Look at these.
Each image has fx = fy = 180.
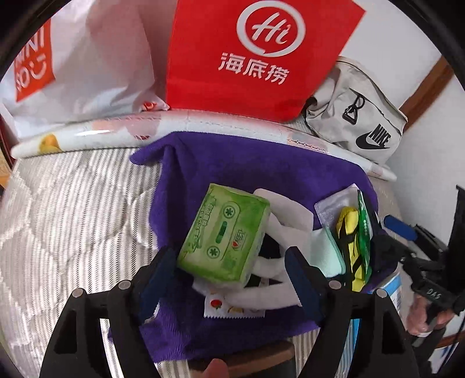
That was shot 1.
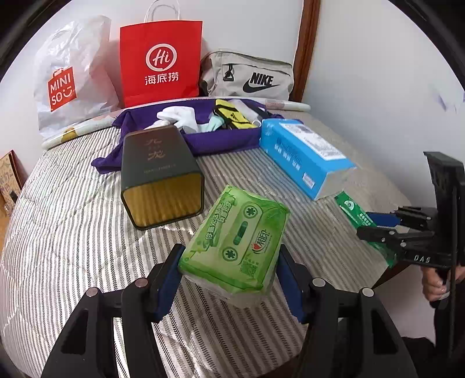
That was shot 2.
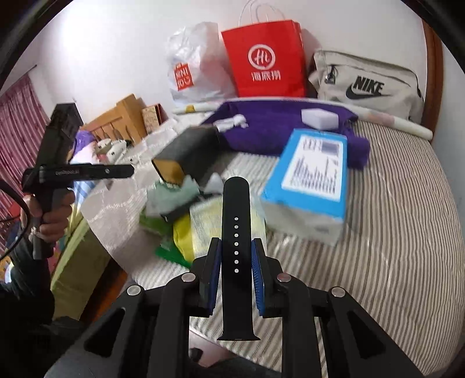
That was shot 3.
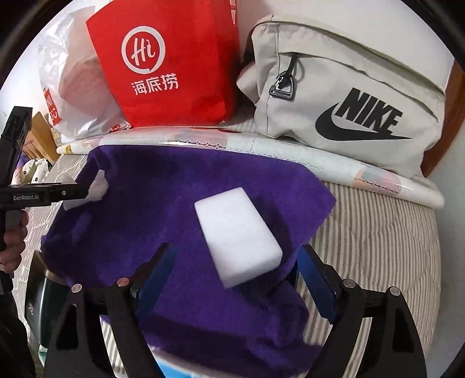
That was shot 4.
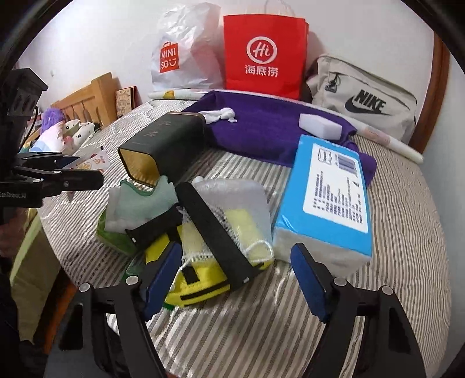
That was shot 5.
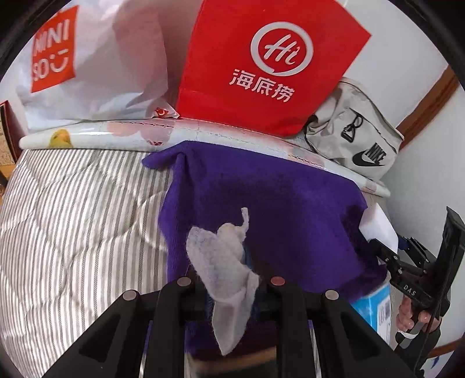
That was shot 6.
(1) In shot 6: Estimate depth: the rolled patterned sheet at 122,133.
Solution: about 17.1 cm
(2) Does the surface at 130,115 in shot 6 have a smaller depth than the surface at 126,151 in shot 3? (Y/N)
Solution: Y
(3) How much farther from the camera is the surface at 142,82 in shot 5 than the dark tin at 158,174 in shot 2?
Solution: 50.7 cm
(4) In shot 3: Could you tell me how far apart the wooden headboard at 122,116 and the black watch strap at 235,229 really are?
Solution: about 118.0 cm
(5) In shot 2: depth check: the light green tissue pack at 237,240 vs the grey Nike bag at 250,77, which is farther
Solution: the grey Nike bag
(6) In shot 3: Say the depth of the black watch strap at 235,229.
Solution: about 12.6 cm
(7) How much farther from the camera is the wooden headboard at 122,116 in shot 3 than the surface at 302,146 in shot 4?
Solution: 67.8 cm
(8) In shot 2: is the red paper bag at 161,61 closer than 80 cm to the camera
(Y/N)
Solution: Y
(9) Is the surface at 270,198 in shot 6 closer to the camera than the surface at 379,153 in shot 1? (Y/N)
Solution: Y
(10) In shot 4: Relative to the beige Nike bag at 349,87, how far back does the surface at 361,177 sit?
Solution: about 3.7 cm
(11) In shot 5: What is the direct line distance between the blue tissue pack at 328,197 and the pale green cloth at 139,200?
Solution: about 18.5 cm
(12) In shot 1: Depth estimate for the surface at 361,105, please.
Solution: about 22.9 cm
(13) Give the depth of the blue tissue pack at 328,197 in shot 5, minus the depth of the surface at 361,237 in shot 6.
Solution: -11.6 cm
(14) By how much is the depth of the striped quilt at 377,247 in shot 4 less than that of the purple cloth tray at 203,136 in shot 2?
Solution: 9.9 cm
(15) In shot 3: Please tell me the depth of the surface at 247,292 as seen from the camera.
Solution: about 10.2 cm
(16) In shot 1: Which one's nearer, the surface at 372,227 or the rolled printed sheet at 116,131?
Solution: the rolled printed sheet at 116,131
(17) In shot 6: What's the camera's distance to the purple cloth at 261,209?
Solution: about 22.3 cm
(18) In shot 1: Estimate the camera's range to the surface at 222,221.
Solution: about 13.1 cm
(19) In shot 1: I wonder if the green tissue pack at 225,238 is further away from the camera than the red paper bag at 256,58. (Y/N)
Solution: N
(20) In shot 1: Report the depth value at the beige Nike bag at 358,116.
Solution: about 24.3 cm
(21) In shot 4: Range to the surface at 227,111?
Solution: about 25.9 cm
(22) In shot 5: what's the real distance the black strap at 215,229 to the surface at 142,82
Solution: about 89.0 cm
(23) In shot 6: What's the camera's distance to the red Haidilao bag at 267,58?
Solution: about 17.1 cm
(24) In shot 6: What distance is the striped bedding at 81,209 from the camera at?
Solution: about 14.7 cm
